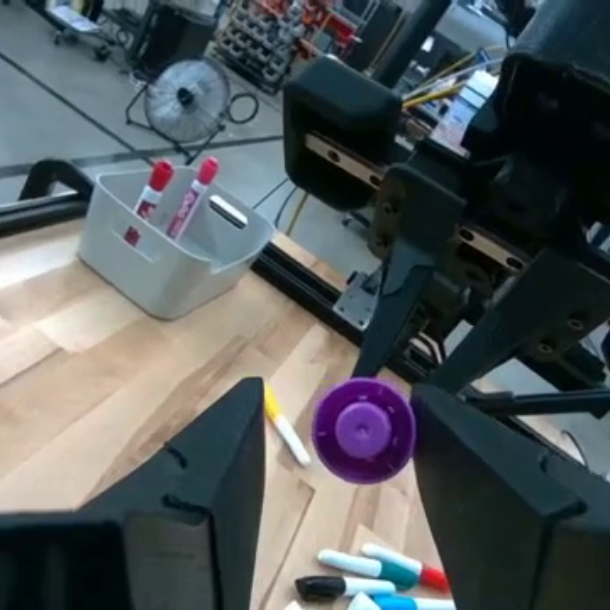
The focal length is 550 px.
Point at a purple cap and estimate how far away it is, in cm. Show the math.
Position in the image: (363, 424)
Edge pixels: (363, 378), (363, 482)
Apparent span = 482 - 378 = 104 px
Real span ~ 1.8 cm
Distance from the camera = focal length * real span / apparent span = 550 * 1.8 / 104 = 9.5 cm
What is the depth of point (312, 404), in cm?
55.6
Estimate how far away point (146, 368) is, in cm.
46.5
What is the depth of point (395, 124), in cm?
20.3
